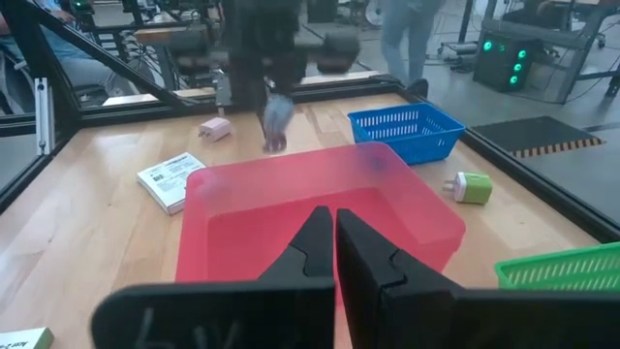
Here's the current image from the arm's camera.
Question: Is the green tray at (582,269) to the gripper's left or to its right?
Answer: Pretty sure it's right.

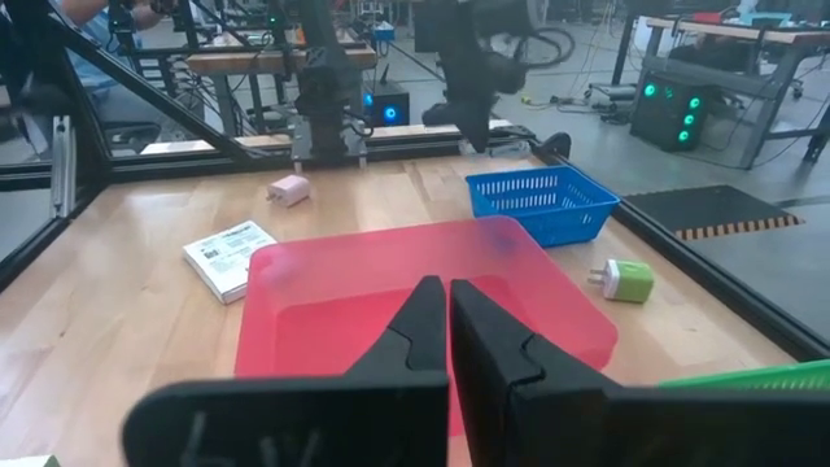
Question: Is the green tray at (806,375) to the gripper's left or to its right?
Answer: Pretty sure it's right.

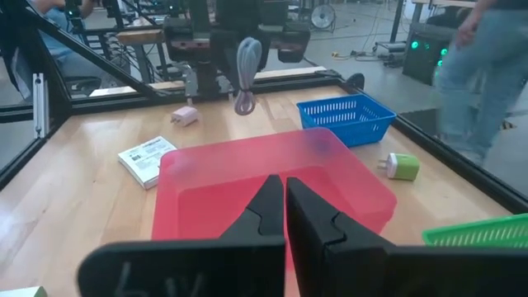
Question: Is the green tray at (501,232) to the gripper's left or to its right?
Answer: Pretty sure it's right.

